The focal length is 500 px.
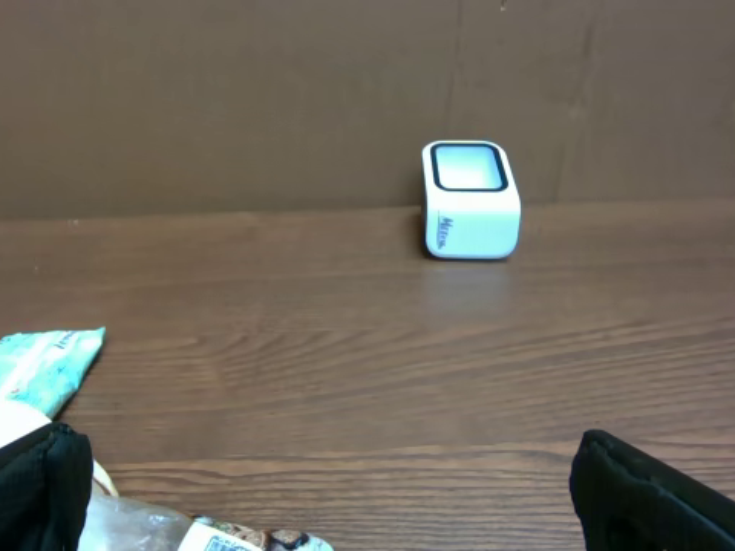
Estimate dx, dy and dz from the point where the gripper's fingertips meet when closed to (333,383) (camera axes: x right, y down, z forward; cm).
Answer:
(-1.6, 4.2, 25.6)

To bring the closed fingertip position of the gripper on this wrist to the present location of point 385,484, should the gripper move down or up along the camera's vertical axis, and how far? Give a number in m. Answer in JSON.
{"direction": "down", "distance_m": 0.084}

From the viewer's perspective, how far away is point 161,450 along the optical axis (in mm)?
294

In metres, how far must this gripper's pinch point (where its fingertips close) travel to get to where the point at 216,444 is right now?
0.233

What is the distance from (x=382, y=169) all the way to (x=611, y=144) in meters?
0.279

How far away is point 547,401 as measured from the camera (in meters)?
0.345

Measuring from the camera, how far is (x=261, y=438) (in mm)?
306

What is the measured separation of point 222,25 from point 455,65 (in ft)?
0.849

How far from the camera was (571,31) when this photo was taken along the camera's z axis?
55.7 centimetres

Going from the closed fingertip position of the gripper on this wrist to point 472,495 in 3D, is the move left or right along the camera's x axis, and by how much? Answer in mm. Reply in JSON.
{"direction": "right", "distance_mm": 67}

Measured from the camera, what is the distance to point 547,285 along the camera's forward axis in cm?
47.7

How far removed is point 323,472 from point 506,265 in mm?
300

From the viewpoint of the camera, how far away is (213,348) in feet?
1.248

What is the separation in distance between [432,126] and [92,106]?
40.1 cm

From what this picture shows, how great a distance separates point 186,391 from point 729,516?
1.070 ft

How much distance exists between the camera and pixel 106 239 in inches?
21.31

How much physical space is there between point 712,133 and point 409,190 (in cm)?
36.8

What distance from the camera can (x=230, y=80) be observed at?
553mm

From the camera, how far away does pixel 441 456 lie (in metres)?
0.301

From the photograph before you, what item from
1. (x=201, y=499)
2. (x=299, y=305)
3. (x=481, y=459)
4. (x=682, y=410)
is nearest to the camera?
(x=201, y=499)

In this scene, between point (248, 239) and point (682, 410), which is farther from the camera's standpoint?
point (248, 239)

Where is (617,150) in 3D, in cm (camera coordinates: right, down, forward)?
(30.3, -15.2, 63.2)

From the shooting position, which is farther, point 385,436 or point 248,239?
point 248,239

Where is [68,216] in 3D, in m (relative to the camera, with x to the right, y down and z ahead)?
(-0.394, -0.078, 0.620)

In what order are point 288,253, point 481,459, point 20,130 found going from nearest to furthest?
point 481,459 < point 288,253 < point 20,130

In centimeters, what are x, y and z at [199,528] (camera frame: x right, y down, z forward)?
(-7.7, 11.7, 22.2)

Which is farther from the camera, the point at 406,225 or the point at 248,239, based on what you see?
the point at 406,225
